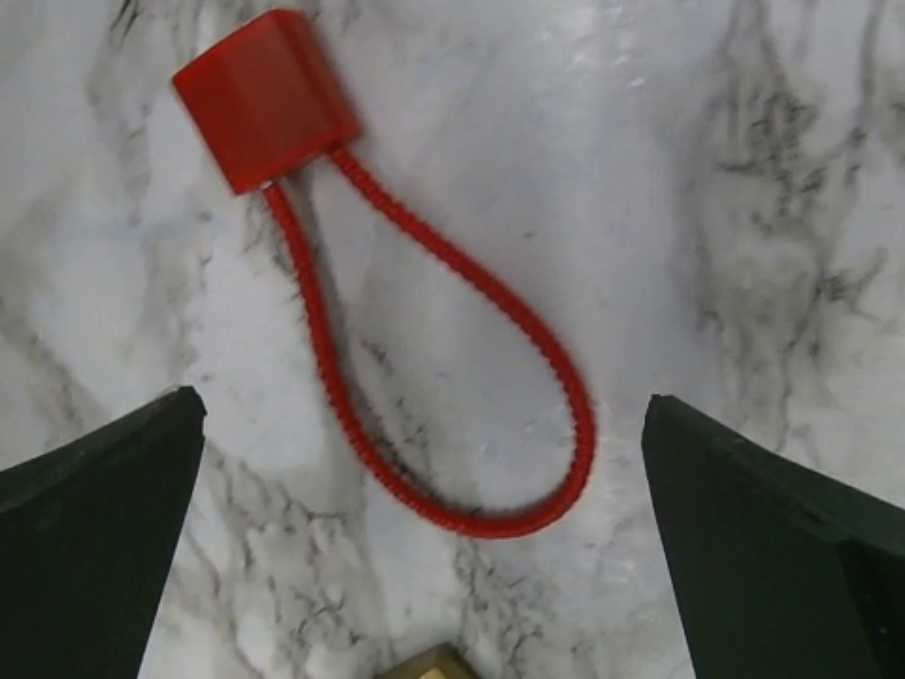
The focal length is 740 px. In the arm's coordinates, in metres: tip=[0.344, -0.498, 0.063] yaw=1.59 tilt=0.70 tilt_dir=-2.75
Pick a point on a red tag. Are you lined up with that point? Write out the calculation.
Red tag: at (264, 99)
Where the gripper would land if it went straight down: (475, 360)
Offset right in the picture ≈ -0.041 m
Offset up in the picture ≈ 0.063 m
Picture right, in the arm's axes = (cos(yaw), sin(yaw)) = (cos(1.59), sin(1.59)) = (-0.019, 1.000)
Picture up, in the arm's axes = (-sin(yaw), cos(yaw)) = (-1.000, -0.019)
Move = offset right × picture right + offset up × picture up = -0.041 × (-0.019, 1.000) + 0.063 × (-1.000, -0.019) = (-0.062, -0.042) m
New position = tip + move = (0.344, -0.498) + (-0.062, -0.042) = (0.282, -0.540) m
Length of the move = √((-0.062)² + (-0.042)²) = 0.075 m
Lined up (within 0.02 m)? 0.075 ≥ 0.02, so no
